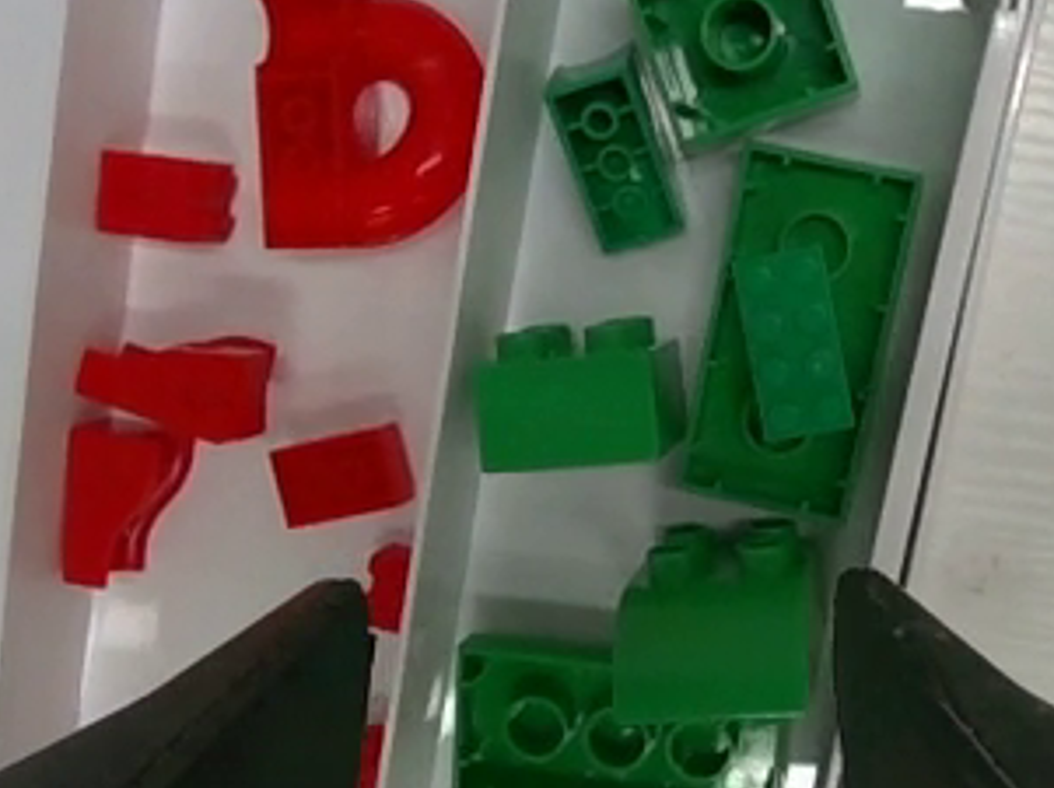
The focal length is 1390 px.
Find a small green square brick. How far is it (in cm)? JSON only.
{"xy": [786, 295], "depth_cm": 23.5}
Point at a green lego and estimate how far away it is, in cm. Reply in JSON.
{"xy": [737, 29], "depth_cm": 24.0}
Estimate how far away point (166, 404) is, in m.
0.264
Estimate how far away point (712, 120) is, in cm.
24.1
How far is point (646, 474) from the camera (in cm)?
26.8
